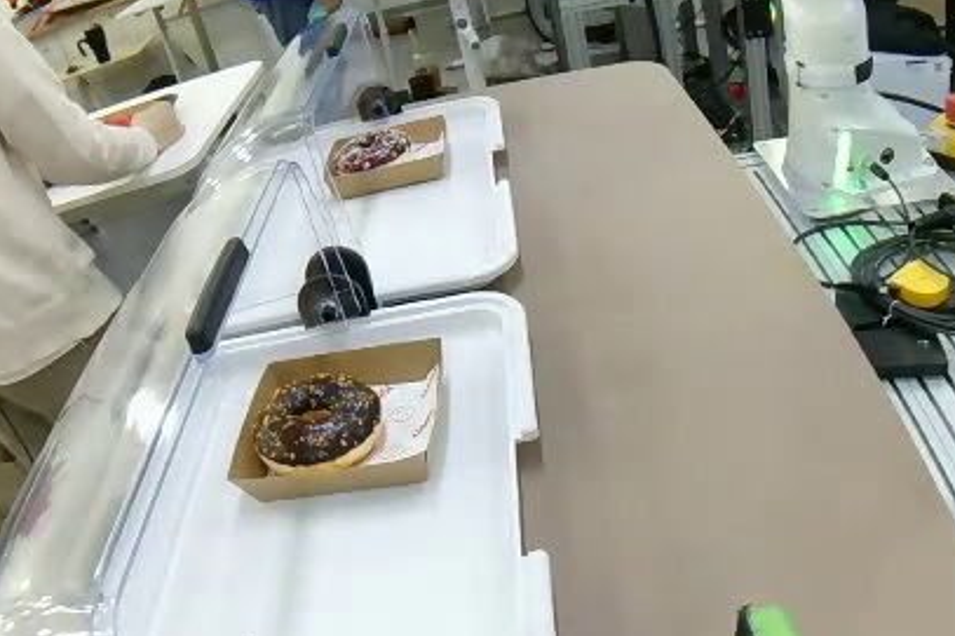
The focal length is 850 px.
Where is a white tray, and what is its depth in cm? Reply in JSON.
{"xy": [393, 609], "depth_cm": 48.3}
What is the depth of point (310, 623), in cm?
48.7
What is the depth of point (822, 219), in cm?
95.9
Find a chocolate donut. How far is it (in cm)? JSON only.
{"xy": [320, 423], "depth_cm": 58.7}
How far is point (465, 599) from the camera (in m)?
0.475
